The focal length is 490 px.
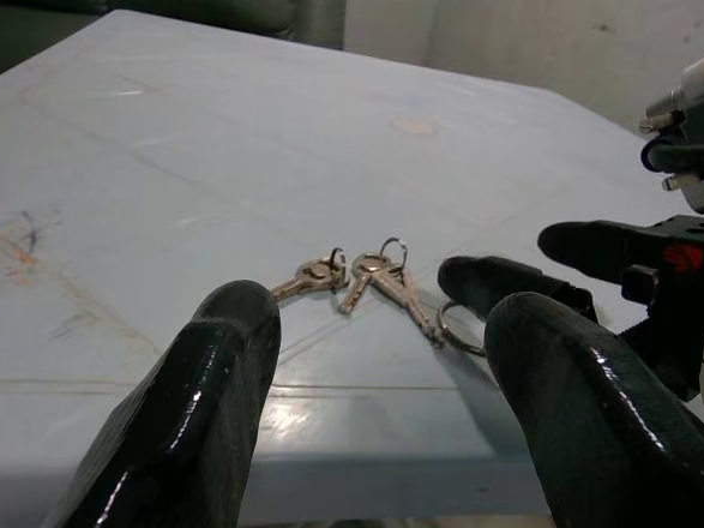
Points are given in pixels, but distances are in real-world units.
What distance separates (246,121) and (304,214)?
0.565 ft

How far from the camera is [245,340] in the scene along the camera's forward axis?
3.03 inches

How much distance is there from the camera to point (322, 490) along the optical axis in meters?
0.162

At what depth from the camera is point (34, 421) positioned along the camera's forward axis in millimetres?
148

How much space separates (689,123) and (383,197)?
0.202 m

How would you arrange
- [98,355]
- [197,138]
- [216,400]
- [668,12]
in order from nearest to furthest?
[216,400]
[98,355]
[197,138]
[668,12]

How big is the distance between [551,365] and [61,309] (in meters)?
0.184

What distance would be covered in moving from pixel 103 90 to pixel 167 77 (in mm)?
84

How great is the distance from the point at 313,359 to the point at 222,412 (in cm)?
13.1

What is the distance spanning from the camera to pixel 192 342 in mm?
72

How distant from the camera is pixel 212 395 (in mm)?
64

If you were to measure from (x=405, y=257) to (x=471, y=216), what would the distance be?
0.099 metres

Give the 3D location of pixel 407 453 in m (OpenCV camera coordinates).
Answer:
(0.019, 0.064, 0.165)

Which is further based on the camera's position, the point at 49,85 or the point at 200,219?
the point at 49,85

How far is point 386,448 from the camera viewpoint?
0.165 meters

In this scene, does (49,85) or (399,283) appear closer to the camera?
(399,283)

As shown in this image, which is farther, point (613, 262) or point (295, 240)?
point (295, 240)

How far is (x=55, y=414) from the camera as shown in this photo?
15.2cm

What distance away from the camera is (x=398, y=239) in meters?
0.288

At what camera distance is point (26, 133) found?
0.323 metres

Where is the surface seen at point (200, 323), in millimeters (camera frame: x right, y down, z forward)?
(-24, 9, 77)

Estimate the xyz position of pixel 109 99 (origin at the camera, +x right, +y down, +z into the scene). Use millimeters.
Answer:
(-204, -139, 413)

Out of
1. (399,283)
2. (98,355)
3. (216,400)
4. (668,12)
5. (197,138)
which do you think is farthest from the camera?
(668,12)
